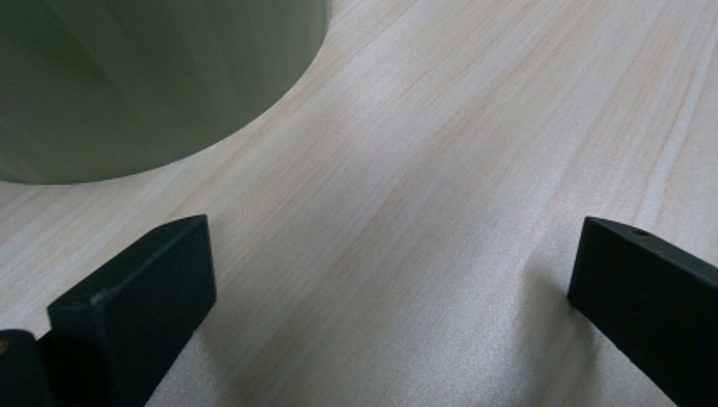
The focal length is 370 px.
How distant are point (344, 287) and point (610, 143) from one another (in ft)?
0.324

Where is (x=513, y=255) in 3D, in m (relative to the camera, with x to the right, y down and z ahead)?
(0.044, 0.014, 0.103)

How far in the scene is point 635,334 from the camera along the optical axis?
0.070 m

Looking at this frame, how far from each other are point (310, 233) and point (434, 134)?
52mm

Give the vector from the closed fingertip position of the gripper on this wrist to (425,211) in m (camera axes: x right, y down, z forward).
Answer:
(0.010, -0.005, -0.004)

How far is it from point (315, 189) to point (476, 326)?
0.194 ft

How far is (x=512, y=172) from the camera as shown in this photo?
0.115m

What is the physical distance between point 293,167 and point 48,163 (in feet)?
0.221

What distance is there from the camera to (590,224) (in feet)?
0.263

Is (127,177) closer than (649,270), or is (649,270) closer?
(649,270)

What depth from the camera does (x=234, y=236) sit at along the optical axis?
10.5cm

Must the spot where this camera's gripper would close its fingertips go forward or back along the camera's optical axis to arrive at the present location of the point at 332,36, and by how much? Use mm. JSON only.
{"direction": "forward", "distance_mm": 29}

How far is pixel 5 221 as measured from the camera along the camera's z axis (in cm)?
10.7

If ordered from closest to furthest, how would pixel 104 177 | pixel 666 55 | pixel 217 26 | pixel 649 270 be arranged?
pixel 649 270
pixel 217 26
pixel 104 177
pixel 666 55

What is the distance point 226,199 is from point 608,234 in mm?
98

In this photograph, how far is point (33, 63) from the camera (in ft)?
0.240

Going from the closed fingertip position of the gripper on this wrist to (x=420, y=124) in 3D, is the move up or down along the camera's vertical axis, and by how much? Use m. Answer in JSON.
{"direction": "up", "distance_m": 0.034}

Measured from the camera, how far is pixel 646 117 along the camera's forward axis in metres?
0.125

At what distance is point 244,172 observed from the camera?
0.376 feet

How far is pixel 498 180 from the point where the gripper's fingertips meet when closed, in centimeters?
3.7

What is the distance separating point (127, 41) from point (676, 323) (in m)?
0.118

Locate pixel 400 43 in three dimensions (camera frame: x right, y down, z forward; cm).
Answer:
(1.6, -6.2, 14.1)

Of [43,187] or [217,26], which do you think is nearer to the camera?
[217,26]

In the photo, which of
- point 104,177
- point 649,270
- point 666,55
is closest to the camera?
point 649,270

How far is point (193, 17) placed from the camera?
0.273ft

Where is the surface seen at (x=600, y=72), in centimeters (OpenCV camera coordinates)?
(8.9, -4.9, 13.5)

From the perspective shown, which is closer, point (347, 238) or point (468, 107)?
point (347, 238)
